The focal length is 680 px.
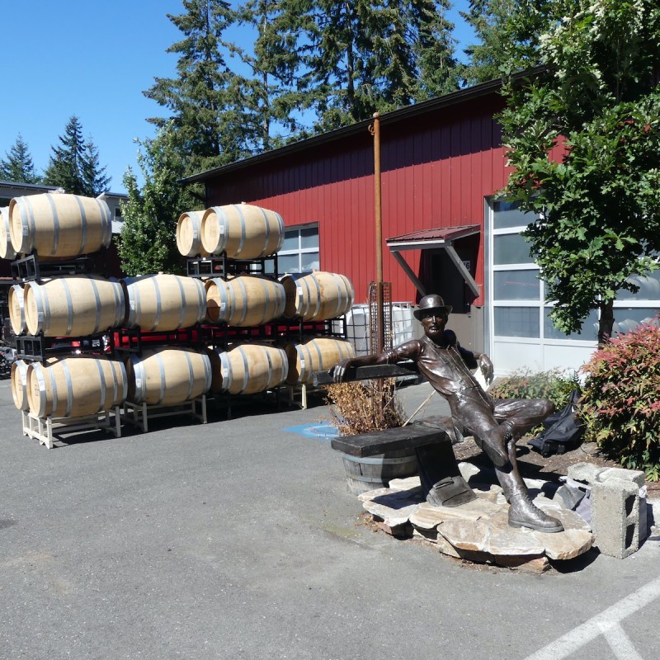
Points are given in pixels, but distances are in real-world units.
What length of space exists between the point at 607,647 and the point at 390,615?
1207mm

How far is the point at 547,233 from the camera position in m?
7.32

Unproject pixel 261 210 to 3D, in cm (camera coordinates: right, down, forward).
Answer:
(-111, -195, 1110)

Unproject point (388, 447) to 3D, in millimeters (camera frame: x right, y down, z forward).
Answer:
(439, 874, 5059)

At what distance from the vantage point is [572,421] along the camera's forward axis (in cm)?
717

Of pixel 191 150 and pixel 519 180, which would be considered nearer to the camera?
pixel 519 180

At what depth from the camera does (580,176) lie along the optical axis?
6.71 m

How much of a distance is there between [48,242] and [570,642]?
7.79m

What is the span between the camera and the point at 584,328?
39.6ft

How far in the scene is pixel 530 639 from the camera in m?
3.76

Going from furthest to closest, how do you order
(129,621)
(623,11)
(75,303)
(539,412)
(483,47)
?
(483,47), (75,303), (623,11), (539,412), (129,621)

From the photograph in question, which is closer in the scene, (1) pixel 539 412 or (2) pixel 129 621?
(2) pixel 129 621

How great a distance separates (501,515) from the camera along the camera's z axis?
5176 mm

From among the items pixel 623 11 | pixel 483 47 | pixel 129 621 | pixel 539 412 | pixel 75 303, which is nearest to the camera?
pixel 129 621

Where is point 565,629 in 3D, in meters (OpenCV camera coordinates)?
(1.34, 1.70, 3.86)

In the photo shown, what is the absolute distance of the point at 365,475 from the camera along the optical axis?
6.24 metres

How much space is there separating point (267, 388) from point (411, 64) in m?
23.8

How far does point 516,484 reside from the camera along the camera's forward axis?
16.3ft

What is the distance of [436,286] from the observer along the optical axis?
14.6m

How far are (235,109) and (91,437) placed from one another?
2486 cm

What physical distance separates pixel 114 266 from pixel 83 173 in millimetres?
33360

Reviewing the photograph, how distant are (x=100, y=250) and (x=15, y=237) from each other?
110cm
